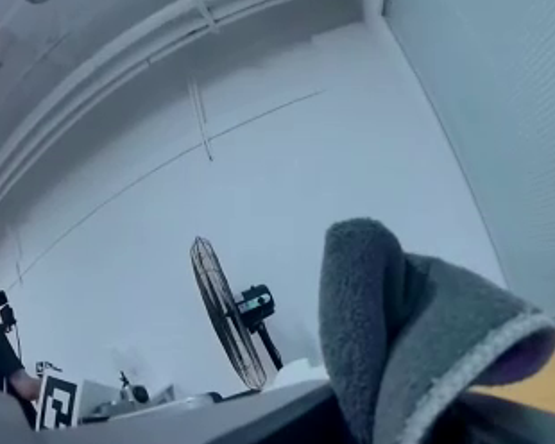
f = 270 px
> Out of the spot at (482, 332) and the spot at (378, 169), which one is the farther away?
the spot at (378, 169)
> How much further away from here is the spot at (412, 196) than the spot at (523, 72) in metres?
0.89 m
> The spot at (315, 176) is how far from the camera in metres?
1.66 m
> Find the distance between the spot at (262, 167) and the camera. Measure in metres.
1.79 m
> Depth reading at the spot at (312, 190) in metres?
1.65 m
> Please compute the straight-line distance between the spot at (482, 332) and the spot at (315, 176). Measure in metres.
1.65 m
> Kindly provide the distance between the spot at (378, 169) and the spot at (412, 196). Measure in metres.
0.26 m
